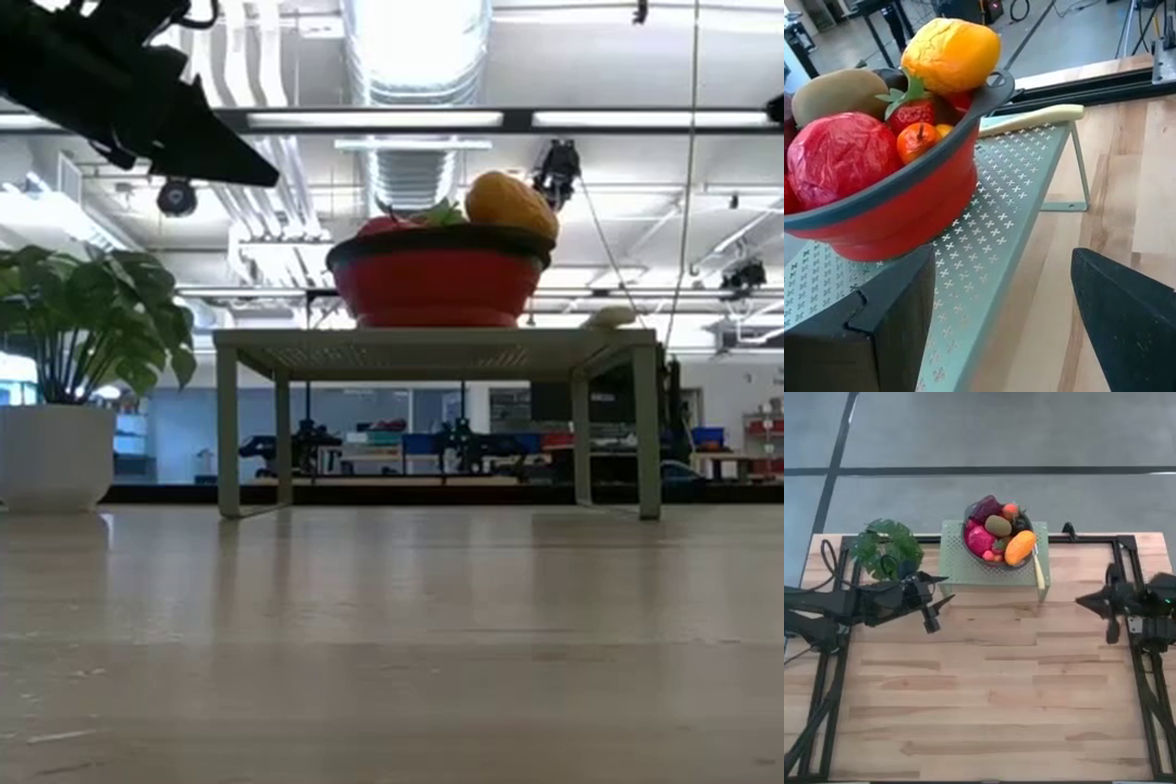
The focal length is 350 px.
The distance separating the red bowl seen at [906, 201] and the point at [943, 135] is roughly 1.9 inches.
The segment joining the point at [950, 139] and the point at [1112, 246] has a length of 9.6 inches.
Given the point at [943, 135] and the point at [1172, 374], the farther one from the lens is the point at [943, 135].
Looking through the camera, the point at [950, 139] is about 8.3 inches away.
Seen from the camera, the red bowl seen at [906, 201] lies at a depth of 8.6 inches.
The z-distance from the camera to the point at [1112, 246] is 14.8 inches.
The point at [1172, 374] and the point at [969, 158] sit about 8.1 inches from each other.
